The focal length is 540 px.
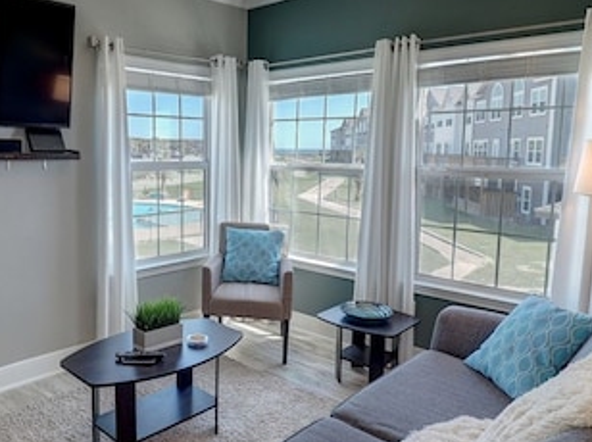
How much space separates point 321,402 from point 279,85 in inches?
99.2

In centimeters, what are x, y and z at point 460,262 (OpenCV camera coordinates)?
(103, 27, 376)

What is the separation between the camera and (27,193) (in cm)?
302

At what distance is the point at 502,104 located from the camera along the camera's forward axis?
3.51 meters

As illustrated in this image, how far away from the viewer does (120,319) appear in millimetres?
3491

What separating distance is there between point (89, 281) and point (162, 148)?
3.76ft

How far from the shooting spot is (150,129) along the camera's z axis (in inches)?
151

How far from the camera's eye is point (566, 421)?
4.05 feet

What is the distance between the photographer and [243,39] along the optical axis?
4507 mm

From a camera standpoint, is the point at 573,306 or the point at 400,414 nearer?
the point at 400,414

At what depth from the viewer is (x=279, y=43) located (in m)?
4.35

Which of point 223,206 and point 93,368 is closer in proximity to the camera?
point 93,368

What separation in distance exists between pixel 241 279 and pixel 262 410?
111cm

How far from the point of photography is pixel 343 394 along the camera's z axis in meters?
3.26

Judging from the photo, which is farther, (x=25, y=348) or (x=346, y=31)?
(x=346, y=31)

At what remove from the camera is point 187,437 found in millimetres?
2648

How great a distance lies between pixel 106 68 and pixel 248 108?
141 cm

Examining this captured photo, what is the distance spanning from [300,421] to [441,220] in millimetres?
1669

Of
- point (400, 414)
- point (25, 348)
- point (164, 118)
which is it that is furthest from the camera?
point (164, 118)

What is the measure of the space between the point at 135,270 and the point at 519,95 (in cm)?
266

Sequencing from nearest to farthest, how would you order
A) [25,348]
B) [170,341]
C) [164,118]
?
[170,341]
[25,348]
[164,118]

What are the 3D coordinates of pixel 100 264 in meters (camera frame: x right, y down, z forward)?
(-1.30, 0.29, 3.38)

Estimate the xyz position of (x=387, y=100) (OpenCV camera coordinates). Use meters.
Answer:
(0.57, -0.80, 3.71)
